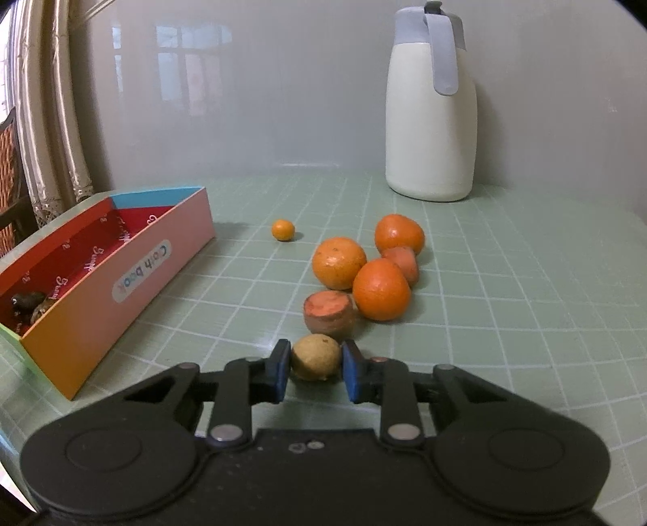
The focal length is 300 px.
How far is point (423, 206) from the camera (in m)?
0.360
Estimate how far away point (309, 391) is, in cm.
15.5
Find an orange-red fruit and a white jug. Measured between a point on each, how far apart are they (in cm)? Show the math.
Orange-red fruit: at (380, 287), depth ≈ 17.9 cm
White jug: at (419, 108), depth ≈ 30.9 cm
Gap in the image plane ≈ 22.5 cm
Depth gap = 30.9 - 17.9 = 13.0 cm
Straight-line distance = √(gap in the image plane² + depth gap²) = √(22.5² + 13.0²) = 26.0 cm
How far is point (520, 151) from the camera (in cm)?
39.8
